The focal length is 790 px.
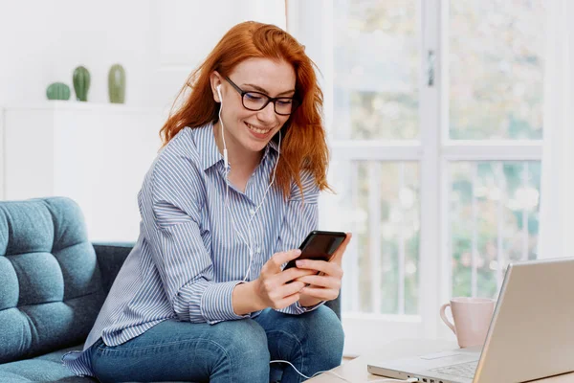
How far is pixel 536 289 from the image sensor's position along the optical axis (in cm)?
123

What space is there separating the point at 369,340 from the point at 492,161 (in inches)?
39.9

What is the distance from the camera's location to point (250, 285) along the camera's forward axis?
167cm

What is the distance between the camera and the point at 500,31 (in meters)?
3.64

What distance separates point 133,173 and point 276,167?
1.85 m

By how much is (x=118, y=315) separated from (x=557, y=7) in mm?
2285

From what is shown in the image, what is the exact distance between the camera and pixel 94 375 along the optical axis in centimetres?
190

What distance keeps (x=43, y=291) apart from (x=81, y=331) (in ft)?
0.56

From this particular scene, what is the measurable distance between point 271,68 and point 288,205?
0.36 metres

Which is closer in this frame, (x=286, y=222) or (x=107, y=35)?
(x=286, y=222)

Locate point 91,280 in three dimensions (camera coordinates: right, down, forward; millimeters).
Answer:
(-573, 259, 2326)

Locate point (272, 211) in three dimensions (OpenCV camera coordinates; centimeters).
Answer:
(-4, 5, 200)

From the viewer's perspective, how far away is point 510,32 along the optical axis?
3629 mm

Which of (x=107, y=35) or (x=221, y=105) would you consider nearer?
(x=221, y=105)

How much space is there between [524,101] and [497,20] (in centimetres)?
39

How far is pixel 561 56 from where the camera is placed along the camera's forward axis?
321 cm

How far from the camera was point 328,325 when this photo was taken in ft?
6.26

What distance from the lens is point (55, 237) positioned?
2.27 metres

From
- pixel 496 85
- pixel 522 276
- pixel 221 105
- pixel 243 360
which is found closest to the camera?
pixel 522 276

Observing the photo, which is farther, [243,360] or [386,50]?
[386,50]

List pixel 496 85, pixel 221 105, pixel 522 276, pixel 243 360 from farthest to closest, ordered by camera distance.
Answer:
1. pixel 496 85
2. pixel 221 105
3. pixel 243 360
4. pixel 522 276

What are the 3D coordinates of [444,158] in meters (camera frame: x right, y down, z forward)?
(0.72, -0.15, 3.63)

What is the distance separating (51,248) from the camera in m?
2.25
